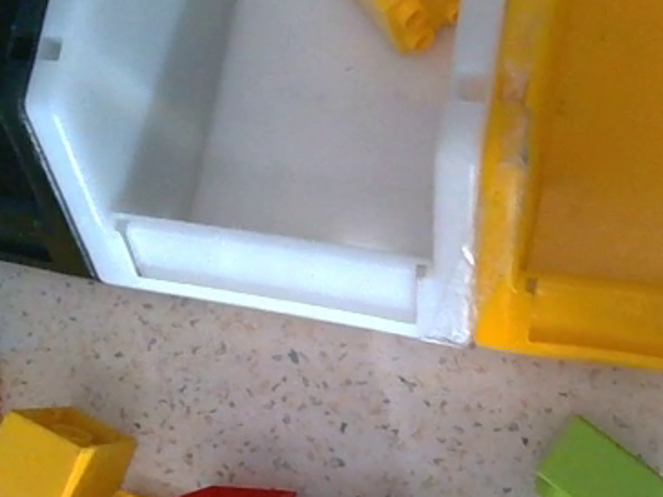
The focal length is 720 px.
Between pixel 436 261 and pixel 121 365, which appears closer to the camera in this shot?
pixel 436 261

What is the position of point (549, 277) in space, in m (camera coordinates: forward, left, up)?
(0.178, -0.056, -0.007)

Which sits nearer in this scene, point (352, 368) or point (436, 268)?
point (436, 268)

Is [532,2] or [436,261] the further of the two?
[436,261]

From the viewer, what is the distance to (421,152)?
0.242m

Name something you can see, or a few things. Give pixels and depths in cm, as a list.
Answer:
- white bin (263,252): 20.9 cm

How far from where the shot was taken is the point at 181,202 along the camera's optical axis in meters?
0.248

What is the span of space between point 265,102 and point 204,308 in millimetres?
77

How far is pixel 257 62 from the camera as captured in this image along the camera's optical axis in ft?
0.874

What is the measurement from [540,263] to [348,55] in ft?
0.327

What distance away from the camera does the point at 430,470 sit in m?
0.224

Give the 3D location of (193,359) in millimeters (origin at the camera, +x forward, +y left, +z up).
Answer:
(256, 48, -40)

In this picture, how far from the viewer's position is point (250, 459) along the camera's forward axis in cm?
24.3

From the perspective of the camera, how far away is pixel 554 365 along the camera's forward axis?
219 mm

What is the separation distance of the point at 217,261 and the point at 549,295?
97 millimetres

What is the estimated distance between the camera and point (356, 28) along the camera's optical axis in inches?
10.14

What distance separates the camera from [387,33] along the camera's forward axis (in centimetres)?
24.3

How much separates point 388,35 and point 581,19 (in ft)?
0.209
